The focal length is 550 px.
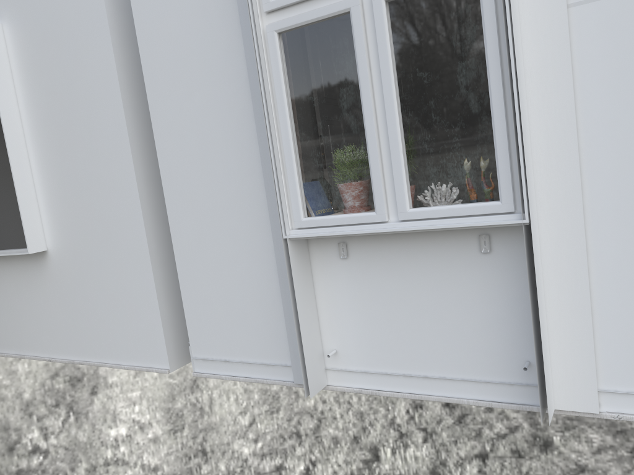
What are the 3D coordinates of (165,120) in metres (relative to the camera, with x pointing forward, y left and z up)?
(3.03, 0.84, 0.64)

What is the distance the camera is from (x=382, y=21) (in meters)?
2.18

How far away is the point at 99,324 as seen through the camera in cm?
364

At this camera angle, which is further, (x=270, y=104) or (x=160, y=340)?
(x=160, y=340)

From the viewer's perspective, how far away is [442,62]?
211 centimetres

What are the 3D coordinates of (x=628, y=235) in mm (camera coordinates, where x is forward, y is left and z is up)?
(2004, -1135, 1)

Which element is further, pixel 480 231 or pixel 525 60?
pixel 480 231

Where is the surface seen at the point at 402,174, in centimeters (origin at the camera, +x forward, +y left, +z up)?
(225, -35, 25)

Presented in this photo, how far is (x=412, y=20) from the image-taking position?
84.5 inches

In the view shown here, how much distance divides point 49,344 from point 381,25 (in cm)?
327

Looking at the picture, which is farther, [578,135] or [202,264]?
[202,264]

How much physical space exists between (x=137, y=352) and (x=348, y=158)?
6.62ft

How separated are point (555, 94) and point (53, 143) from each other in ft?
9.87

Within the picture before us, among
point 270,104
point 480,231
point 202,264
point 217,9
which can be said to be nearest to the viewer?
point 480,231

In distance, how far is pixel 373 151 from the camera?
2300mm

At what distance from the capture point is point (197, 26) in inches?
111

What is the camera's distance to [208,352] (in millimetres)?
3180

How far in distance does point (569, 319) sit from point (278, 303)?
1394 millimetres

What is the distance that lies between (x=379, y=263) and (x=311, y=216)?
1.25 ft

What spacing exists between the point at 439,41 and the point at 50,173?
2.72 metres

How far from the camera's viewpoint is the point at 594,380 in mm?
2122

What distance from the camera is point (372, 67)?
2.26 metres

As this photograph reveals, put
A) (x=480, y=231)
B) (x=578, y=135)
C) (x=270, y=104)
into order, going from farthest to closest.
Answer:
(x=270, y=104), (x=480, y=231), (x=578, y=135)
